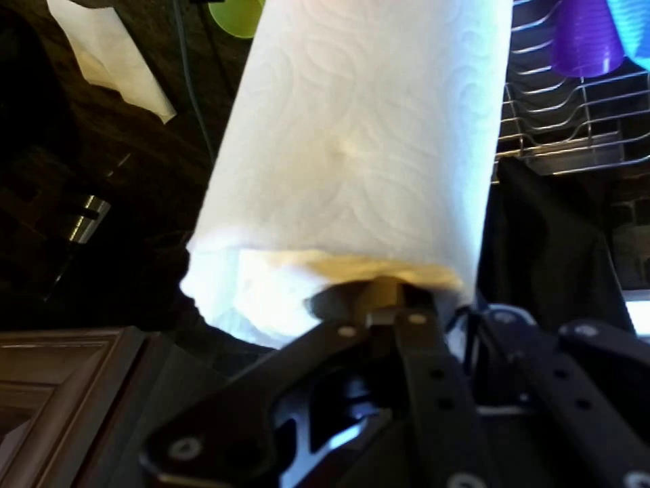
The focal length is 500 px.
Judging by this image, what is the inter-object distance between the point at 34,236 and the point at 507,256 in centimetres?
112.7

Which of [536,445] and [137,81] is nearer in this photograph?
[536,445]

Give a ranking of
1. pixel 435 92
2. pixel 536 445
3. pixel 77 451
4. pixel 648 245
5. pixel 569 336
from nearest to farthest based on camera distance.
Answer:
1. pixel 536 445
2. pixel 569 336
3. pixel 435 92
4. pixel 77 451
5. pixel 648 245

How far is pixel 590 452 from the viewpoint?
0.241 feet

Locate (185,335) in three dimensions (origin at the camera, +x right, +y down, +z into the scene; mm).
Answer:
(-283, 185, 1015)

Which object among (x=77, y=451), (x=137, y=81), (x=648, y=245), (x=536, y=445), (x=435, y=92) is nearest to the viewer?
(x=536, y=445)

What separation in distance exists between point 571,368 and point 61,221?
4.251 ft

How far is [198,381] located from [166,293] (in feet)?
2.395

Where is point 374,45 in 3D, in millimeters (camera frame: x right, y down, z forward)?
(16, -64, 159)

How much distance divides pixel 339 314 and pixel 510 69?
0.558m

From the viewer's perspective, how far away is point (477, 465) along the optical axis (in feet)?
0.234

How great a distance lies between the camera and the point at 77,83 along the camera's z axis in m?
0.922

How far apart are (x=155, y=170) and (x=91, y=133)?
141mm

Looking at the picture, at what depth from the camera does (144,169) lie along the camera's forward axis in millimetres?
1089

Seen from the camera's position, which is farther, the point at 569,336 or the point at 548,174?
the point at 548,174

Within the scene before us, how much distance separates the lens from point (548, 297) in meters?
0.602

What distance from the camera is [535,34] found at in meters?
0.549

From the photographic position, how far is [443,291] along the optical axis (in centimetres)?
14.5

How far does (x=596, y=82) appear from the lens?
609 mm

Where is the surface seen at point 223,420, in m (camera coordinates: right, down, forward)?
(-0.018, 0.032, 0.091)

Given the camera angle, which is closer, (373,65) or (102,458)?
(373,65)

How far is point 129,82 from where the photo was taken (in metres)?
0.857

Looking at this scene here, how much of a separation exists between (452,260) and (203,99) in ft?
2.655
